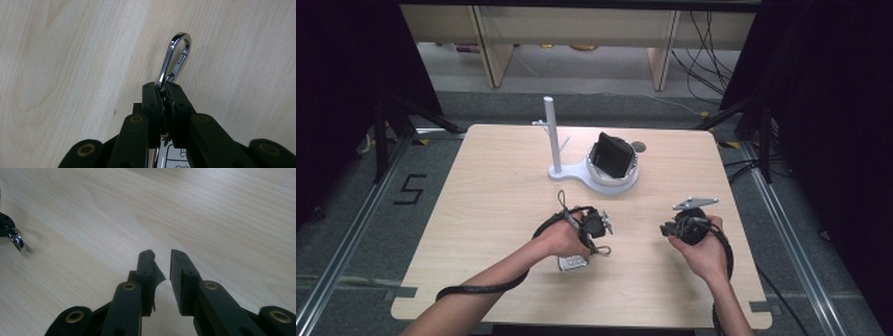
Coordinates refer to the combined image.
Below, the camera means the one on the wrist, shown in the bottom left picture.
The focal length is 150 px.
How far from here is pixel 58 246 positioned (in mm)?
158

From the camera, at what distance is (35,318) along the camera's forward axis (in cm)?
13.1

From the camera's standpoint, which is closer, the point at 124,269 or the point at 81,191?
the point at 124,269

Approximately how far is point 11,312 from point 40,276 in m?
0.036

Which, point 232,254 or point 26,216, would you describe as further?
point 26,216

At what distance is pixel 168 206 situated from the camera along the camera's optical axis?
17.2cm

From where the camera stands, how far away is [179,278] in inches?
3.13

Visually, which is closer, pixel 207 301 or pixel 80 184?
pixel 207 301

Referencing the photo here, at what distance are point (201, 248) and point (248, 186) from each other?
0.103 metres

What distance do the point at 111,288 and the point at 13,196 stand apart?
177 mm

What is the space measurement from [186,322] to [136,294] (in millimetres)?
80

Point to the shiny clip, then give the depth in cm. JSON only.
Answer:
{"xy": [17, 242], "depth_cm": 15.7}

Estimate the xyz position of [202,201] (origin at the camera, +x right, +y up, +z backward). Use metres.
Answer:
(0.063, 0.058, -0.172)

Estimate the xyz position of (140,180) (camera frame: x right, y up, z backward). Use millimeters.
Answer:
(-8, 89, -189)

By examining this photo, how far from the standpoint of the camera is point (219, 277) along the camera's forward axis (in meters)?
0.138

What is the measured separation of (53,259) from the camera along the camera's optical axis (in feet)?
0.501

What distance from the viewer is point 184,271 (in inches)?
3.02

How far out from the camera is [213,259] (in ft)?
0.475
